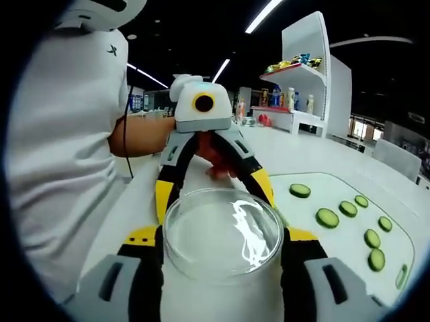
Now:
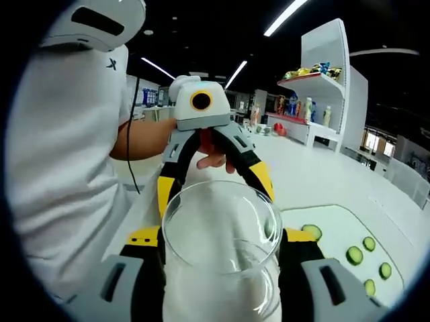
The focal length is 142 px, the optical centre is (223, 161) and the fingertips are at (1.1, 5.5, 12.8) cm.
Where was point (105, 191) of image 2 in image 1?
[102, 173]
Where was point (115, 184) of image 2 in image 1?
[111, 168]
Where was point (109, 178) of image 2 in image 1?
[104, 160]
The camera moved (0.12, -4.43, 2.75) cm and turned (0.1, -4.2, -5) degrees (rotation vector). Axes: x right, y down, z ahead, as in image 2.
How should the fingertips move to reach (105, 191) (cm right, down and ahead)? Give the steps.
In image 1: (102, 173)
Lens distortion: too large to triangulate
Depth ≈ 15.1 cm
Right of the camera ≈ -17.2 cm
Down from the camera ≈ 4.4 cm
From the fingertips = (right, down, depth) - fingertips = (-17.2, 4.4, 15.1) - (1.1, 5.5, 12.8) = (-18.3, -1.1, 2.3) cm
Between the fingers? no
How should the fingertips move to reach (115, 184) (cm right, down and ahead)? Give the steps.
In image 1: (111, 168)
Lens distortion: too large to triangulate
Depth ≈ 18.6 cm
Right of the camera ≈ -18.3 cm
Down from the camera ≈ 3.9 cm
From the fingertips = (right, down, depth) - fingertips = (-18.3, 3.9, 18.6) - (1.1, 5.5, 12.8) = (-19.4, -1.6, 5.8) cm
Between the fingers? no
